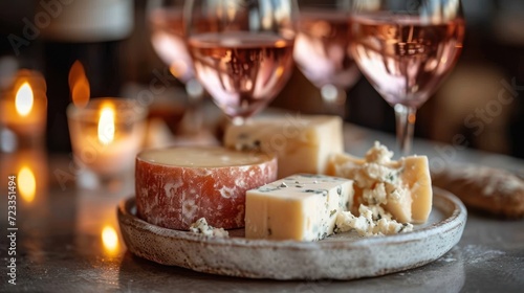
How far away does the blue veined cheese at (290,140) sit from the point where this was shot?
97.7 cm
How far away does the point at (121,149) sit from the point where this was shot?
123.5 cm
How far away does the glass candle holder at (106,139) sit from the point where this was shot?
123.0 cm
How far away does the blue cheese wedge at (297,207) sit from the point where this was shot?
83.8 cm
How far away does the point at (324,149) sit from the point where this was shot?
97.8 cm
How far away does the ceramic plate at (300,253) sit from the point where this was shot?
83.2 cm
